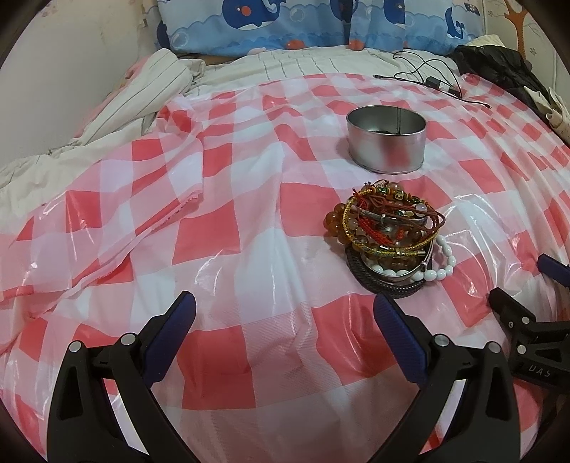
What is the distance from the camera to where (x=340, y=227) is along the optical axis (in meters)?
0.156

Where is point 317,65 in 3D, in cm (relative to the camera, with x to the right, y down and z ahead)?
(10.9, -53.7, 55.5)

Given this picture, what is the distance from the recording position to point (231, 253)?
0.518 feet

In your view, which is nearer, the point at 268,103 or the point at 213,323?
the point at 213,323

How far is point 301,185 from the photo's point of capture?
0.635 ft

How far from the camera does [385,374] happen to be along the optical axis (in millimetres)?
92

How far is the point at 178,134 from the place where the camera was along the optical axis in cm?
31.8

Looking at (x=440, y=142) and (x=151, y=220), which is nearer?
(x=151, y=220)

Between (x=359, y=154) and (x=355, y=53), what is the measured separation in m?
0.736

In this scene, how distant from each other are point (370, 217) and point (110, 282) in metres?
0.239

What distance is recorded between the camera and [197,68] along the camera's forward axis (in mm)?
654

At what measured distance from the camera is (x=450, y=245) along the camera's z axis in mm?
143

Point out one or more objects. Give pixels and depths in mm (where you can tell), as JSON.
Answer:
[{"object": "round silver tin", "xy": [386, 139], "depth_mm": 189}, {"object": "dark garment", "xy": [499, 67]}, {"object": "red-and-white checked plastic cloth", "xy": [232, 228], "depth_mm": 173}, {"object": "striped quilt", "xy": [142, 93], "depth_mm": 426}, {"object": "small adapter", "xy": [431, 80], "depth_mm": 455}]

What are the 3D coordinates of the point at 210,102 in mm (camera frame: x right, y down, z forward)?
(-161, -286, 405)

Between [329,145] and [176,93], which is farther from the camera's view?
[176,93]

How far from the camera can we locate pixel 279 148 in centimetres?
20.7

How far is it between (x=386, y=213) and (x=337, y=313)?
0.260ft

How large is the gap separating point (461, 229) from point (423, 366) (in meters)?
0.151
